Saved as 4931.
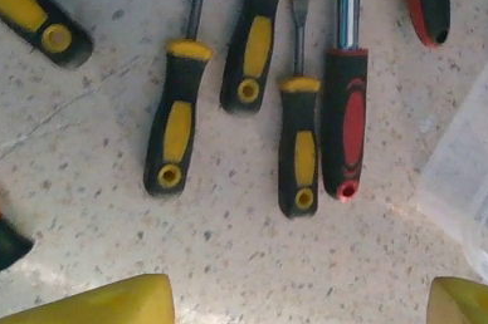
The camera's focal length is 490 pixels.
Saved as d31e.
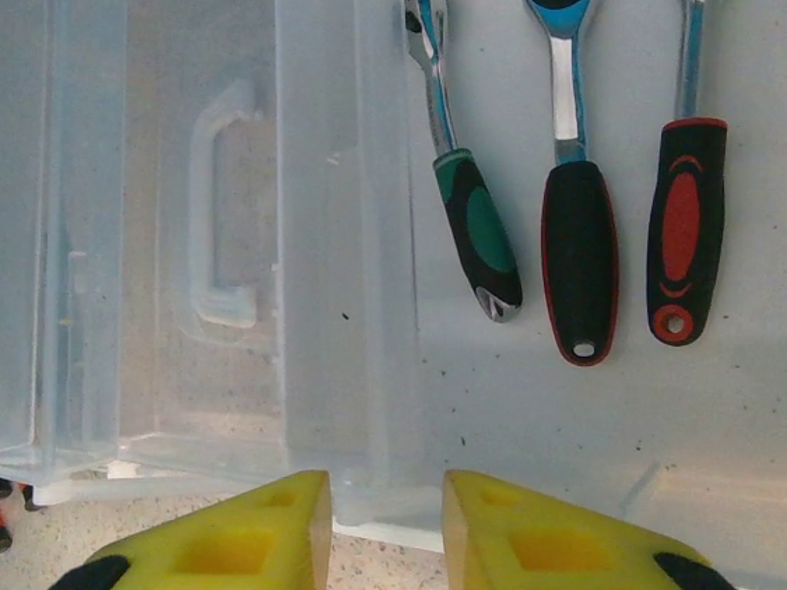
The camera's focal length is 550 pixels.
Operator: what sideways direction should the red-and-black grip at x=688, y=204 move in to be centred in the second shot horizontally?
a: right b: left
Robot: b
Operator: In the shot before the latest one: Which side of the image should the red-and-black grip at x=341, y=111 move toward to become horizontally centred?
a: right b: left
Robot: b
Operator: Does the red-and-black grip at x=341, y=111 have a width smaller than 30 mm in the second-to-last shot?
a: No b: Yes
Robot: b
